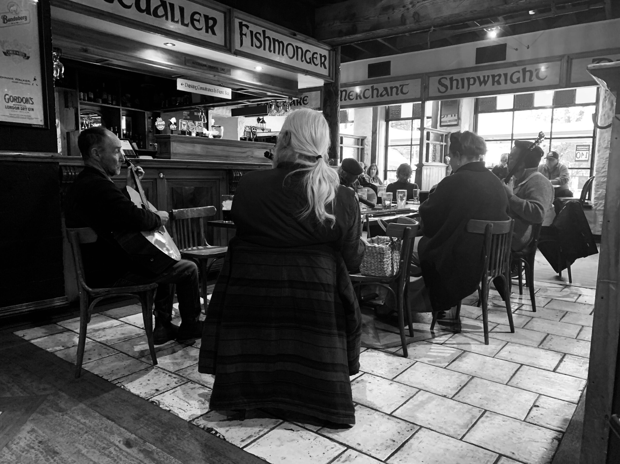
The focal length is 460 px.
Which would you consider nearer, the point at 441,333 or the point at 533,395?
the point at 533,395

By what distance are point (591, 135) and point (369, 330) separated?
373 inches

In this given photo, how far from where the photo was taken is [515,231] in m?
3.74

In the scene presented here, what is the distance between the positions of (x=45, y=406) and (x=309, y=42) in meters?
4.89

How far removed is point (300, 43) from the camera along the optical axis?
558cm

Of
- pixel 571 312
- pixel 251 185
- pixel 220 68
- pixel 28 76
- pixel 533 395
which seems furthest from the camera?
pixel 220 68

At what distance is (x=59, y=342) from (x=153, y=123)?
20.5 feet

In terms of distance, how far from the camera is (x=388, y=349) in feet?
9.70

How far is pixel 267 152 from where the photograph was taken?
4.26 m

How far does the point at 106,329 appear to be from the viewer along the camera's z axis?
10.8 ft

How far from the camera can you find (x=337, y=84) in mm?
6219

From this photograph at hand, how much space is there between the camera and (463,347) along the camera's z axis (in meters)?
3.02

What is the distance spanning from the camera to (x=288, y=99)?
725 cm

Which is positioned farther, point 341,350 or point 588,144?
point 588,144

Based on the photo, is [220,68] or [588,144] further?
[588,144]

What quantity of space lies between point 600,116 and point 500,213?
172 centimetres

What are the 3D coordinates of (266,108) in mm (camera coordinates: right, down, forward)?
(-1022, -2895, 10820)

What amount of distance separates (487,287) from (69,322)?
2994 mm

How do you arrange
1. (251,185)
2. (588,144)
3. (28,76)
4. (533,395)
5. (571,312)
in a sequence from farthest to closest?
(588,144)
(571,312)
(28,76)
(533,395)
(251,185)

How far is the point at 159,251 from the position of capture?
267 cm

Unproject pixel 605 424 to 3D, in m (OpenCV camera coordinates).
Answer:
(0.88, 0.57, 1.38)

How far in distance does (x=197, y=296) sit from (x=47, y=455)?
4.40 ft

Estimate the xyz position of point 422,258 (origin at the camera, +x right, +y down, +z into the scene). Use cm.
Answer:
(77, 18, 319)
